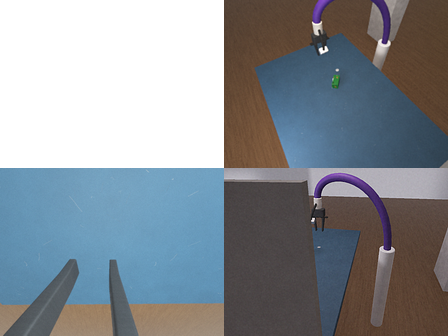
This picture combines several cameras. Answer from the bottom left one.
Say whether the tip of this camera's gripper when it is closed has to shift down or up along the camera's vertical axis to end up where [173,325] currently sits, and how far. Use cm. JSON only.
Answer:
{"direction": "down", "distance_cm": 143.0}

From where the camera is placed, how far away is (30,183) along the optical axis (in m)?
0.117

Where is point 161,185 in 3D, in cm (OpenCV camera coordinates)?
(6.3, -8.4, 12.0)

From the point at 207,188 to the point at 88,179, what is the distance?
152 mm

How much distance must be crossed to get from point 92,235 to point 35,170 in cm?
9.9

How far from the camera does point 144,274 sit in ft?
0.668

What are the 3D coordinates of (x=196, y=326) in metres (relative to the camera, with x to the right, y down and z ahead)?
(1.695, 1.505, 1.910)

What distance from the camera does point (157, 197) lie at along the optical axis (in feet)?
0.417

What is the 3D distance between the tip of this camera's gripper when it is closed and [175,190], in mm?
144

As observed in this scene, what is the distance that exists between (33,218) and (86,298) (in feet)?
0.677

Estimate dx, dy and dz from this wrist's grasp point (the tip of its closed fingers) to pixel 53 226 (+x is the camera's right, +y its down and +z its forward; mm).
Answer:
(-67, -57, 29)

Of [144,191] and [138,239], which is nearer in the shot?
[144,191]

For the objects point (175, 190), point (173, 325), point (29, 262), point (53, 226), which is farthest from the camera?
point (173, 325)

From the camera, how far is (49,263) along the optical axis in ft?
0.601

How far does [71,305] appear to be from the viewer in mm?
1428

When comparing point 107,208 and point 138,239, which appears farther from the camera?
point 138,239

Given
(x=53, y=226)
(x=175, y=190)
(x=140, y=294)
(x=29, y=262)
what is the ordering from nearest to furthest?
(x=175, y=190) → (x=53, y=226) → (x=29, y=262) → (x=140, y=294)

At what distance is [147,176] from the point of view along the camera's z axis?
0.115m

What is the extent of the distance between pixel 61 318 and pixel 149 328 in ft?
5.610

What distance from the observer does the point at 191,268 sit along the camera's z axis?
0.645 feet

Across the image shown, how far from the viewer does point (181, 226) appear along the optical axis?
0.489 ft

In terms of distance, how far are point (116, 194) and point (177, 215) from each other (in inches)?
3.71

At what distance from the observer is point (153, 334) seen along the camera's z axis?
208.0 cm

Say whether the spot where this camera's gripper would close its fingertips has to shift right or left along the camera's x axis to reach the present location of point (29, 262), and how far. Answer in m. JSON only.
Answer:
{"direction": "left", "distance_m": 0.135}

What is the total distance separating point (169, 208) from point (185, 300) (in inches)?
10.17

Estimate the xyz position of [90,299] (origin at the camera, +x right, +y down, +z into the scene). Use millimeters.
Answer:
(-56, 126, 250)
